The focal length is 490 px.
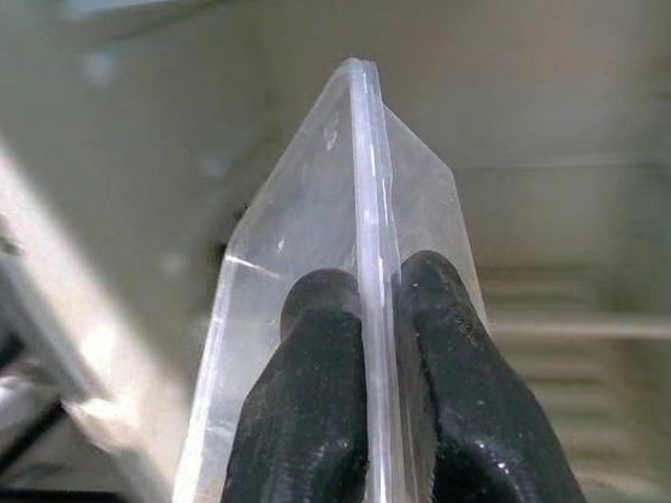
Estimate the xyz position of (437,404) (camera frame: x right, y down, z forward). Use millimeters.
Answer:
(12, 19, 59)

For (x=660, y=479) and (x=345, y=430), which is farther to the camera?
(x=660, y=479)

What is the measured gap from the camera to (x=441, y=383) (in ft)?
0.20

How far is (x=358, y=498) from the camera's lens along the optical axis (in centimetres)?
6.2

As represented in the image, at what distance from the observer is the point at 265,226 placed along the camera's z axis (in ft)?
0.62

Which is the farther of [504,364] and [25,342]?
[25,342]

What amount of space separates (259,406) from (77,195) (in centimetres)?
23.6

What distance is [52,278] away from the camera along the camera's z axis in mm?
240

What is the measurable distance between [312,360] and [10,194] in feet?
0.70

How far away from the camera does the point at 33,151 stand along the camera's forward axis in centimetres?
23.1

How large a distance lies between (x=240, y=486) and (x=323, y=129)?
0.12m

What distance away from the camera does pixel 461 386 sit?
60 millimetres

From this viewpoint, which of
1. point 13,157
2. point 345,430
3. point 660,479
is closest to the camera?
point 345,430

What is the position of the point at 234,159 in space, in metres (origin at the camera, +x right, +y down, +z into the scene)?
(-0.084, -0.076, 0.408)

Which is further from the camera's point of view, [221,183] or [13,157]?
[221,183]

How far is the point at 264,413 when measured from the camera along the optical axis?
60mm

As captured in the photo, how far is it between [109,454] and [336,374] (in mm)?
294

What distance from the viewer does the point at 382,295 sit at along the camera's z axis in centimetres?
8.5

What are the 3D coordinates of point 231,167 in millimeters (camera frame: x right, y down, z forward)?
(-85, -69, 404)

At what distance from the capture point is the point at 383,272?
90 millimetres

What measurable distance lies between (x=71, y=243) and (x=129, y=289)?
0.165 feet

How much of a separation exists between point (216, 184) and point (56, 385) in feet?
0.59

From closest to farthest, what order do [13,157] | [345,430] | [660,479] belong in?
[345,430], [13,157], [660,479]
